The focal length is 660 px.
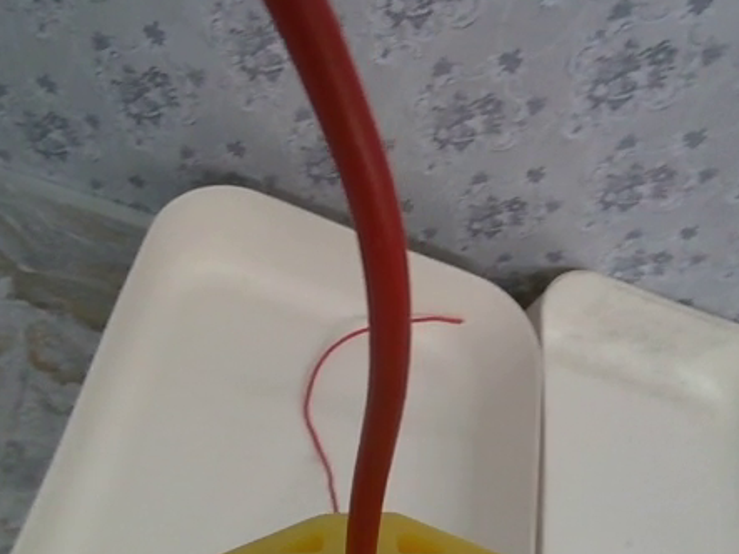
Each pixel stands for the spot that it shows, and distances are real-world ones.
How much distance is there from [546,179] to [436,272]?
90mm

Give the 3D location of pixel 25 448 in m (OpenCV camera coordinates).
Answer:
(-0.193, 0.096, 0.356)

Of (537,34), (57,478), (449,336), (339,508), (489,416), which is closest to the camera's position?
(57,478)

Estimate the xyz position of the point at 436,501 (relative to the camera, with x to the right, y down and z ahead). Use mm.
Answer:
(44, 147, 424)

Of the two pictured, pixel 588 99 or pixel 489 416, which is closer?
pixel 588 99

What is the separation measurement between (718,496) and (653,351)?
0.405 feet

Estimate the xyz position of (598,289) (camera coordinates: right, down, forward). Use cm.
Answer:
(16.8, 1.0, 48.6)

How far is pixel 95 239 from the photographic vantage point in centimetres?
43.4

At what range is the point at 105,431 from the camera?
0.366 metres

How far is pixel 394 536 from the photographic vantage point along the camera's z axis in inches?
3.19

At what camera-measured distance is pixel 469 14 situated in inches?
12.57

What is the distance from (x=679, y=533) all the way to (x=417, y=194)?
322mm

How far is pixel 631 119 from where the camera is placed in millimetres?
361

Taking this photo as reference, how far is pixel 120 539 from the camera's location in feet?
1.141

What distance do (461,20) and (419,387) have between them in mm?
246

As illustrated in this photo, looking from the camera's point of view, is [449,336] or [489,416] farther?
[449,336]

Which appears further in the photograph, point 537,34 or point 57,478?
point 537,34

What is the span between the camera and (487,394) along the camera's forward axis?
17.90 inches

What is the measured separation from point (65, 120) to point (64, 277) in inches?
3.89

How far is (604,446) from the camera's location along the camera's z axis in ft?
1.640

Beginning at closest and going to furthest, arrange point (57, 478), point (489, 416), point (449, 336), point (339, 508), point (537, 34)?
1. point (57, 478)
2. point (537, 34)
3. point (339, 508)
4. point (489, 416)
5. point (449, 336)

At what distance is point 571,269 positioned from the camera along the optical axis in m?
0.481

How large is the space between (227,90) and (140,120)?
66 millimetres
